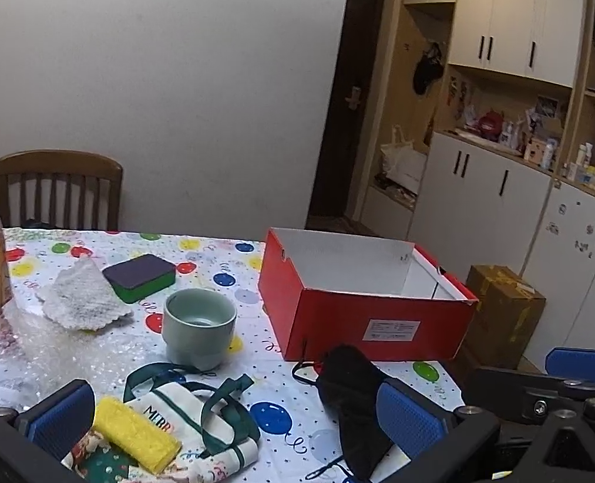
spatial distance the surface at [326, 67] to the surface at [244, 314] (centimetres)	117.1
spatial distance the surface at [584, 125] to the surface at [503, 433] (centimetres)	233.1
spatial distance the surface at [20, 31] to the surface at [515, 324] (centimetres)	229.9
the surface at [515, 324] range from camera (centimetres)	187.2
the surface at [326, 67] depth (from camera) (centimetres)	152.6
